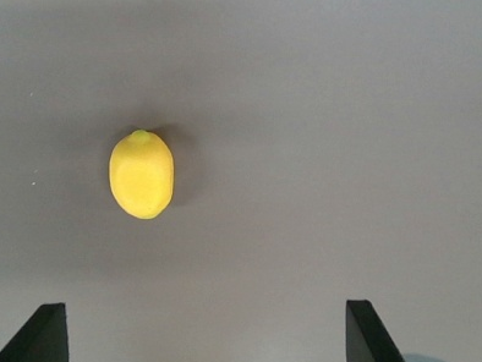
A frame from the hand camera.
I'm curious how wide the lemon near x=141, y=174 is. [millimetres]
61 mm
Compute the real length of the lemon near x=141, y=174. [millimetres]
88 mm
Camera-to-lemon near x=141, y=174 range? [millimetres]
446 mm
